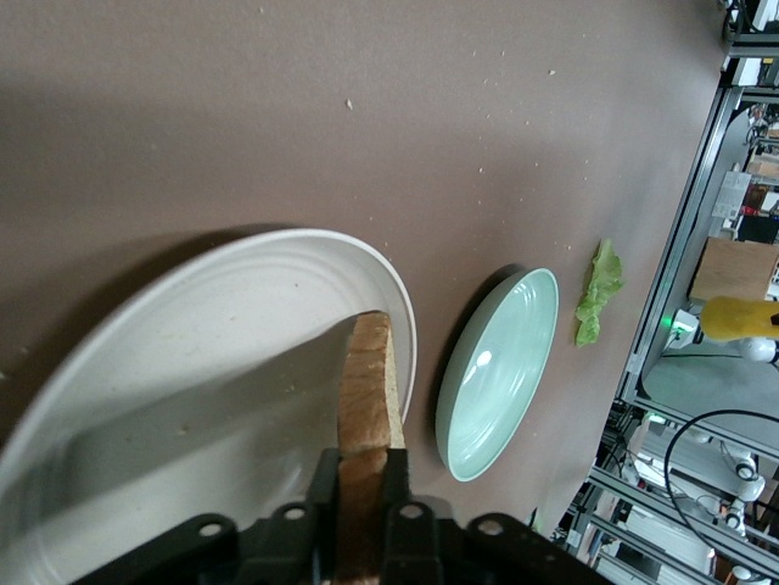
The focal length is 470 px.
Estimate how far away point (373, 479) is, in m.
0.139
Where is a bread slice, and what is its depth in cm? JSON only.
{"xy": [369, 407], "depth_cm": 16.4}
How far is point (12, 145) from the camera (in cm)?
12.2
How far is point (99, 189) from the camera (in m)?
0.141
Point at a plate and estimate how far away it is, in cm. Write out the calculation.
Location: (496, 365)
Opposite edges: (450, 472), (537, 269)
Apparent span = sqrt((537 - 450)^2 + (472 - 269)^2) = 221 px
Physical span ≈ 19.4 cm
Depth = focal length * physical span / apparent span = 470 * 19.4 / 221 = 41.3 cm
